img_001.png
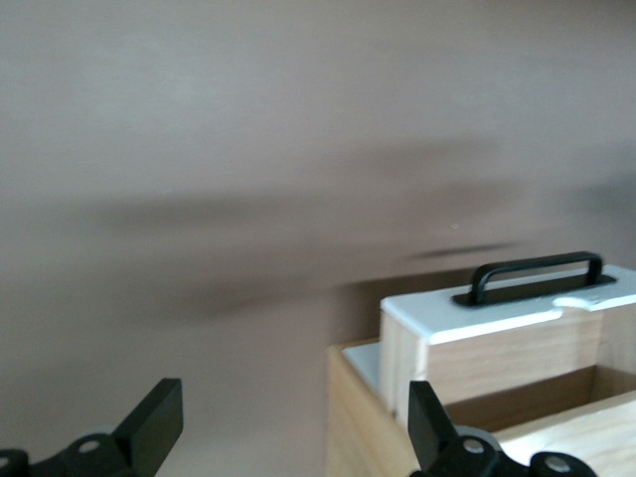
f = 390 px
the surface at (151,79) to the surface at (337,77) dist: 18.8 cm
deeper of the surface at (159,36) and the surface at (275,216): the surface at (275,216)
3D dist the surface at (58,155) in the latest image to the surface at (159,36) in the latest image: 14.2 cm
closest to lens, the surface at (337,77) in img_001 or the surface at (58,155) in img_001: the surface at (58,155) in img_001
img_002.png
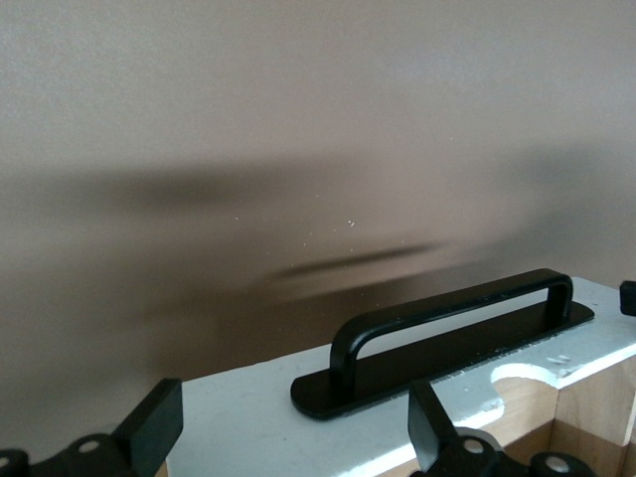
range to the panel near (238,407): 17.9 cm
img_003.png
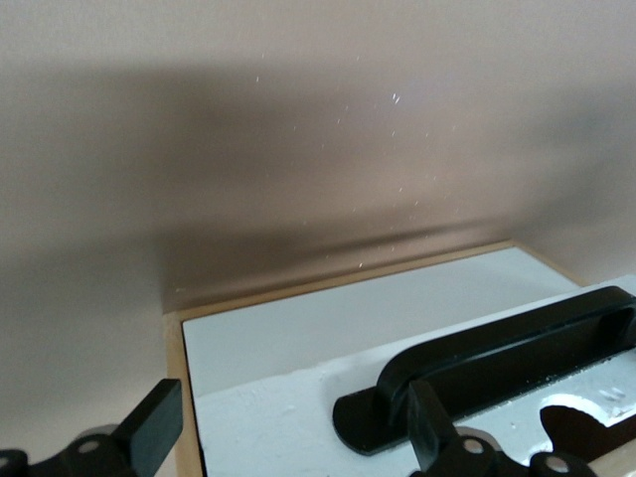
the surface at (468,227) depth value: 37.6 cm
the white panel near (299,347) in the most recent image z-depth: 26.5 cm
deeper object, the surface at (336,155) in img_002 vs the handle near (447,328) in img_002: the surface at (336,155) in img_002
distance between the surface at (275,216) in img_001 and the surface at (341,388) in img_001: 21.6 cm
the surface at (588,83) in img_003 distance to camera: 35.0 cm
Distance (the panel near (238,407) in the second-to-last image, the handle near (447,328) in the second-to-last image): 12.8 cm
